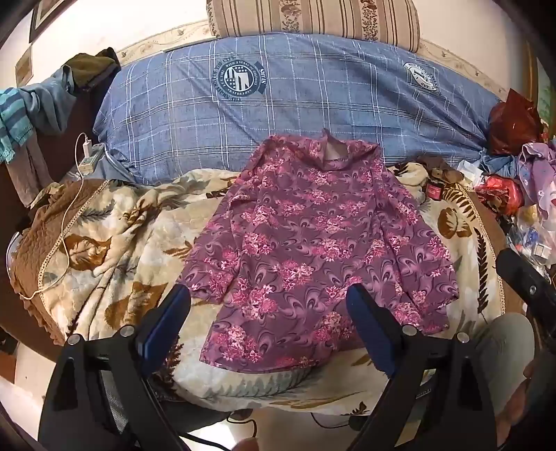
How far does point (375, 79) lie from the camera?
473 mm

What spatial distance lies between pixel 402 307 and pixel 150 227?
1.743 ft

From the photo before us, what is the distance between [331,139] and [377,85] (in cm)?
25.2

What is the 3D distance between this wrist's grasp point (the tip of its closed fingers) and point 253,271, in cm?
22.0

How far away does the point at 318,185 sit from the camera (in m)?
0.524

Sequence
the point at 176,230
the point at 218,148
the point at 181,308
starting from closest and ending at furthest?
the point at 181,308, the point at 176,230, the point at 218,148

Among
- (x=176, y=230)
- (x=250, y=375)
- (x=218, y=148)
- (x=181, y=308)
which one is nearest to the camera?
(x=181, y=308)

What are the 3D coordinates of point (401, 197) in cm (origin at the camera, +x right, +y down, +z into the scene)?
(30.2, -6.9, 41.8)

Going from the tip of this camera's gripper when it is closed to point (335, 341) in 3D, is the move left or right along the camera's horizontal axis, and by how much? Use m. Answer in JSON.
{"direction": "right", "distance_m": 0.090}

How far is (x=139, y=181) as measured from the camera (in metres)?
0.601

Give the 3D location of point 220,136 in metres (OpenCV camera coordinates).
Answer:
(-0.143, -0.266, 0.575)

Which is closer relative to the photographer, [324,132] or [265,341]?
[265,341]

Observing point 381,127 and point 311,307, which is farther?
point 381,127

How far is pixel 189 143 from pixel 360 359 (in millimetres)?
673

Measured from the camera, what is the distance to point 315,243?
377 mm

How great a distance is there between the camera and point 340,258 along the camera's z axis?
0.346 m

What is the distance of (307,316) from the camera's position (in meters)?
0.285

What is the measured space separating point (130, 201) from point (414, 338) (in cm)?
61.4

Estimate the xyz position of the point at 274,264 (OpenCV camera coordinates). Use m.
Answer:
(0.009, 0.061, 0.346)

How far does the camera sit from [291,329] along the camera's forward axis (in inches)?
10.73

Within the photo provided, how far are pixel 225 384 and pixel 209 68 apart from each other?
30.28 inches

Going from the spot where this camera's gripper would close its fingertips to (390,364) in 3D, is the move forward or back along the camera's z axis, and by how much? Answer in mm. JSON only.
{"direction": "back", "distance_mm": 73}

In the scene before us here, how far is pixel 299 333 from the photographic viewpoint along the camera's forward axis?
10.46 inches

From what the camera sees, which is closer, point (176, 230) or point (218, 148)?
point (176, 230)

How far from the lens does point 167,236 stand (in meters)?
0.397

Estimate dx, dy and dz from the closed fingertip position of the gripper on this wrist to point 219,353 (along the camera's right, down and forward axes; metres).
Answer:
(-0.067, 0.136, 0.117)

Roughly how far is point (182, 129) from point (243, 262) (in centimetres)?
47.2
